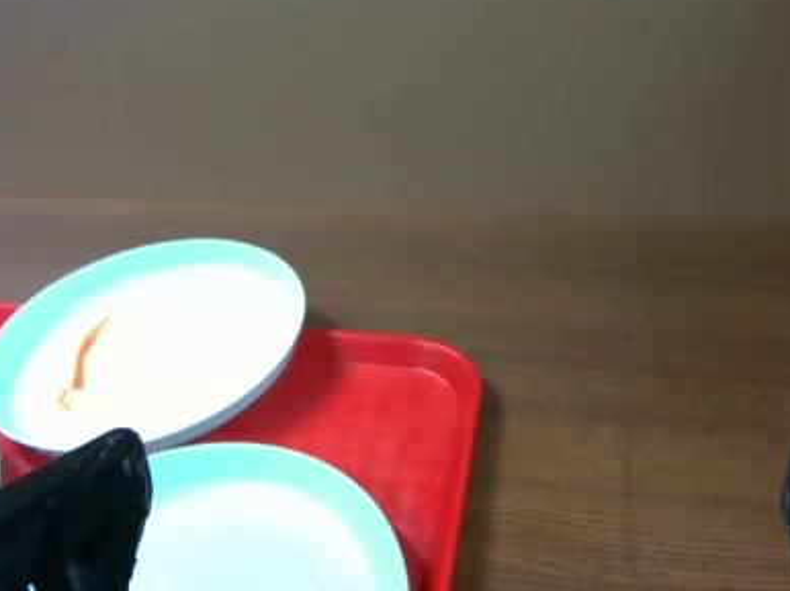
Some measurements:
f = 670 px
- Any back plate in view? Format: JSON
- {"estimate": true}
